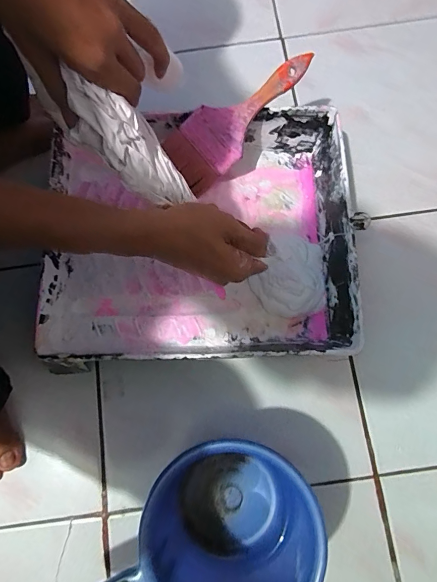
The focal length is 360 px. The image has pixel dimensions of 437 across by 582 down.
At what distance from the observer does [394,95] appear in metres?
0.52

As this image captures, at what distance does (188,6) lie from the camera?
56.0 centimetres

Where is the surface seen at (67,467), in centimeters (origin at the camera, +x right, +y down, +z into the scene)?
(-17.2, 20.2, 41.2)

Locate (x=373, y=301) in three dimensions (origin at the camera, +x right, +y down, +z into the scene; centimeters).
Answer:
(19.0, 1.3, 44.4)

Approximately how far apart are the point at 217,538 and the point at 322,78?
1.976 ft

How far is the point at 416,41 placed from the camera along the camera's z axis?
537 millimetres

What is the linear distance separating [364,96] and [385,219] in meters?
0.20

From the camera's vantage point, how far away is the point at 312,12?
0.55 meters

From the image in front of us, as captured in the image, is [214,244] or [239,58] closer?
[214,244]

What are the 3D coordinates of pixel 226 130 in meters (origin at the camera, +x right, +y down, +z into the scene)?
(0.009, -0.189, 0.427)

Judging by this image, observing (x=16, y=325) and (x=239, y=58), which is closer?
(x=16, y=325)

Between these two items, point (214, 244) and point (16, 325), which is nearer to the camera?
point (214, 244)

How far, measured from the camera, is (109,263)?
428 mm

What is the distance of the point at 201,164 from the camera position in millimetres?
440

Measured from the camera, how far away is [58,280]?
413 millimetres

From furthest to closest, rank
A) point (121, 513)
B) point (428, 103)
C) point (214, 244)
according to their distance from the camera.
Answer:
point (428, 103) > point (121, 513) > point (214, 244)

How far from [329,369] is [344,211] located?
7.27 inches

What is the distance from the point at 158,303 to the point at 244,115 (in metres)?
0.24

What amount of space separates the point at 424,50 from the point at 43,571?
831 mm

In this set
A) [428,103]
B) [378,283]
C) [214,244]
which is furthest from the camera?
[428,103]

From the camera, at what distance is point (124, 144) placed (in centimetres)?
29.3

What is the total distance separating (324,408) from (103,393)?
0.26 meters

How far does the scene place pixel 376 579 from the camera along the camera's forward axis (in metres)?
0.38
